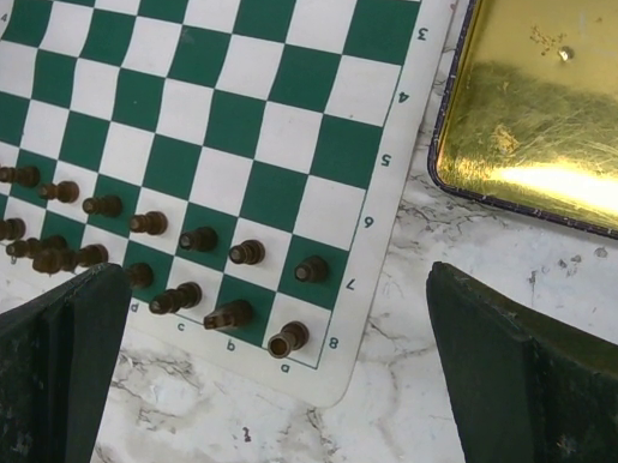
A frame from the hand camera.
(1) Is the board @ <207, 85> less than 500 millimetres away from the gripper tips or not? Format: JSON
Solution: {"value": true}
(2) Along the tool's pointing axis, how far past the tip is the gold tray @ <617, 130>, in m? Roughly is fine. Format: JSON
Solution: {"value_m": 0.12}
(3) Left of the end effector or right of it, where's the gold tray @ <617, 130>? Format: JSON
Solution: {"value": "right"}
